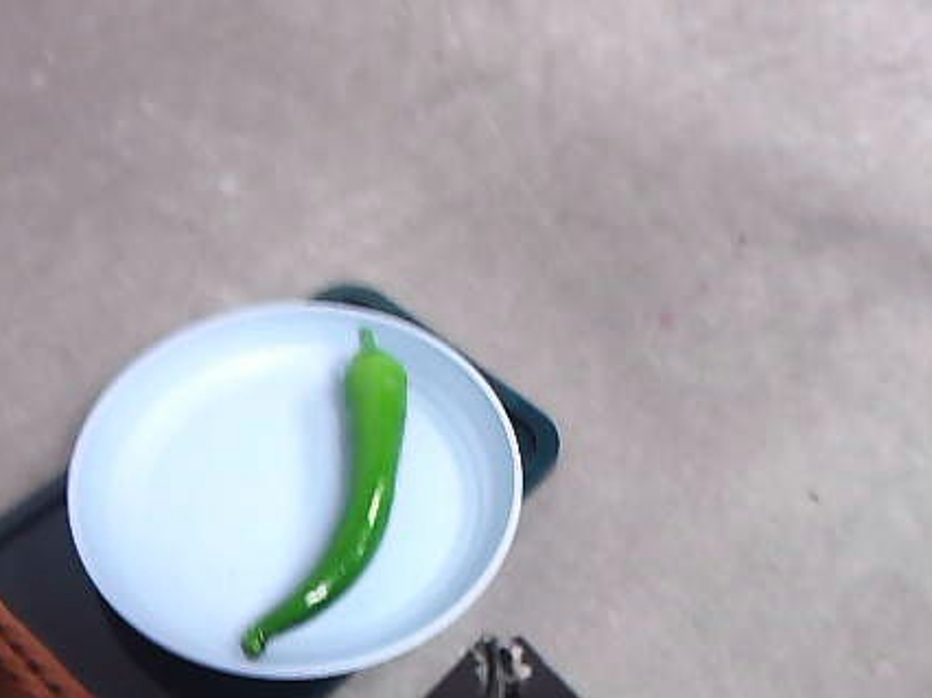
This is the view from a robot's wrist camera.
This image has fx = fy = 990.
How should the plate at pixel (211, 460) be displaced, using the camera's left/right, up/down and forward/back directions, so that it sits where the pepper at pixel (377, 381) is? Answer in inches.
right 3.1 inches; up 1.6 inches; forward 0.5 inches
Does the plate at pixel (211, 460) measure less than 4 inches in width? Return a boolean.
false
